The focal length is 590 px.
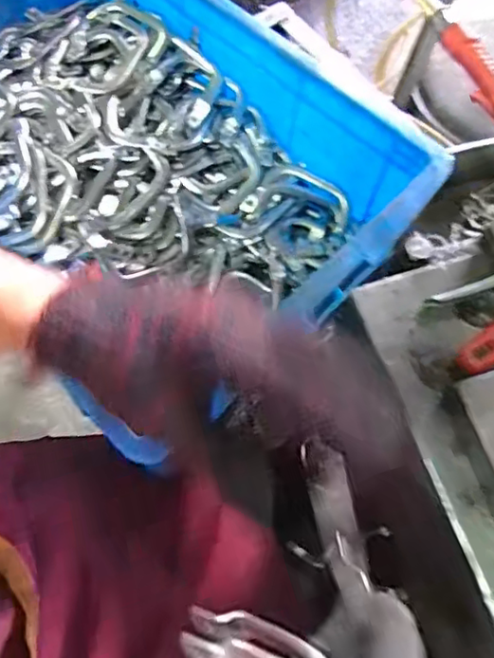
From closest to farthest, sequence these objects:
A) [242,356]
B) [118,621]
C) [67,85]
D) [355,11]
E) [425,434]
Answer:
[242,356] < [425,434] < [118,621] < [67,85] < [355,11]

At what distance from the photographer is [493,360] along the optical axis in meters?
0.408

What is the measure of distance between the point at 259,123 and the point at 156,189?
0.435 feet

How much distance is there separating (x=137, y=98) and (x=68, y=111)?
0.070 m

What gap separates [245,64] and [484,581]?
474 millimetres

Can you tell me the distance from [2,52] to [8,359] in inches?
30.60

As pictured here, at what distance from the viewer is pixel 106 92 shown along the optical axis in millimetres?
565

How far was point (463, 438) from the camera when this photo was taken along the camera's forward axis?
41.9 centimetres

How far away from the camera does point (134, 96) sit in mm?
569

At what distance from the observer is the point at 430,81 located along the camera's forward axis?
1364mm

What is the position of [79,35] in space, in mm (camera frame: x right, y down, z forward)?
(-174, -304, 567)

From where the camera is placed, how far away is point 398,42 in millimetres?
1162

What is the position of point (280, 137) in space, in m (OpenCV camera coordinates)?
(0.035, -0.210, 0.627)

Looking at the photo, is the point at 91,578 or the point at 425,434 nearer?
the point at 425,434

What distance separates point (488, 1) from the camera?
1.782m

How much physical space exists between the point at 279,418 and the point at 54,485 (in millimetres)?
334

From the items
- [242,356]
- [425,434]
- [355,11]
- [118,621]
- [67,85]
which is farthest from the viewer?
[355,11]

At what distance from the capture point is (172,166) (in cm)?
57.9

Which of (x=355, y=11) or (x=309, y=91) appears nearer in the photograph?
(x=309, y=91)

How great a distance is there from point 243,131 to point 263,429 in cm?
41.3

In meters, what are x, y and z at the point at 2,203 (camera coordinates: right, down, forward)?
(-0.230, -0.119, 0.531)

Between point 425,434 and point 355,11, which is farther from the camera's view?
point 355,11

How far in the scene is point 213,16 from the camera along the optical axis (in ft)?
1.762
